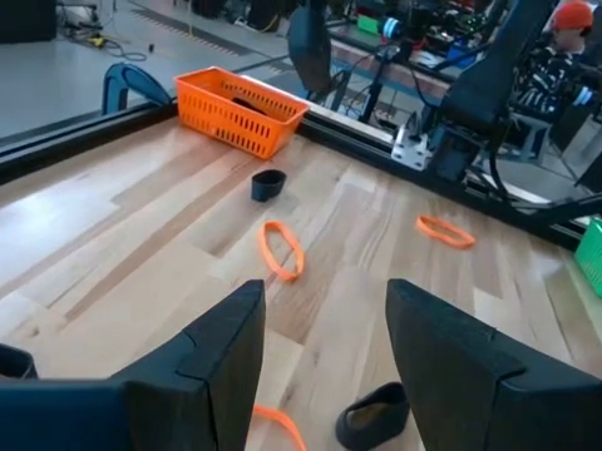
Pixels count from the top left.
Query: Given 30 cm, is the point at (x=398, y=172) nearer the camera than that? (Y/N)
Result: N
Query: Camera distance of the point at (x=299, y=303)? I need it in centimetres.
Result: It's 31.7 cm away.
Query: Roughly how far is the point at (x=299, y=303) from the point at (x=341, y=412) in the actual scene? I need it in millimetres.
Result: About 97 mm apart.
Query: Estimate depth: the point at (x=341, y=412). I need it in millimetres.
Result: Looks like 236 mm.
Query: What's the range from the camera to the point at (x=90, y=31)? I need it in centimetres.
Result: I'd say 362.1 cm.
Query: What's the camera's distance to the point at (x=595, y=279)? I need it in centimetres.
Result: About 48.7 cm.
